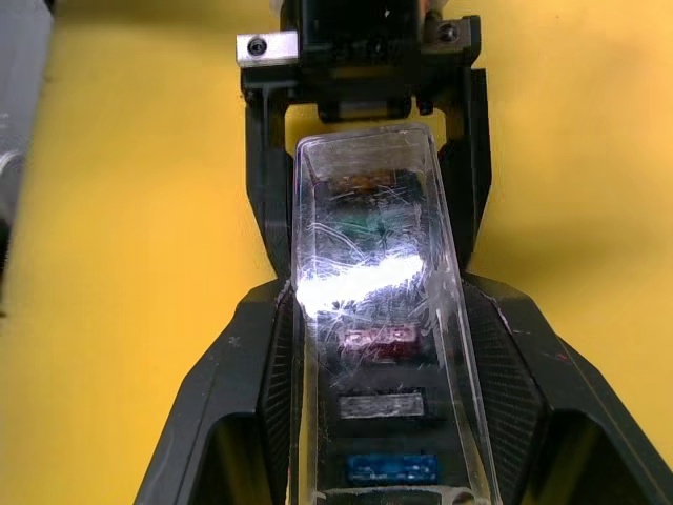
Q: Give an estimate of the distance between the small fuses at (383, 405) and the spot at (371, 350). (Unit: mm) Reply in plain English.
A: In the real scene, the small fuses at (383, 405) and the spot at (371, 350) are separated by 11 millimeters, point to point.
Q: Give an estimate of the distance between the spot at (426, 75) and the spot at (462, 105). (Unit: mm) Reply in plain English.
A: In the real scene, the spot at (426, 75) and the spot at (462, 105) are separated by 14 millimeters, point to point.
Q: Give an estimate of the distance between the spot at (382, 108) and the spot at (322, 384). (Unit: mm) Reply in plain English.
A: In the real scene, the spot at (382, 108) and the spot at (322, 384) are separated by 101 millimeters, point to point.
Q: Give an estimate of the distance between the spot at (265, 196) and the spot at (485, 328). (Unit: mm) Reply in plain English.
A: In the real scene, the spot at (265, 196) and the spot at (485, 328) are separated by 75 millimeters, point to point.
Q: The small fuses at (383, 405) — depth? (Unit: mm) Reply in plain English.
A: The camera is separated from the small fuses at (383, 405) by 80 millimeters.
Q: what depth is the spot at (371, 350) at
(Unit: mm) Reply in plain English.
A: Along the camera's viewing axis, the spot at (371, 350) is 85 millimeters out.
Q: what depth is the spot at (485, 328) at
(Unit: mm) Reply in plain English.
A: From the viewpoint of this photo, the spot at (485, 328) is 78 millimeters away.
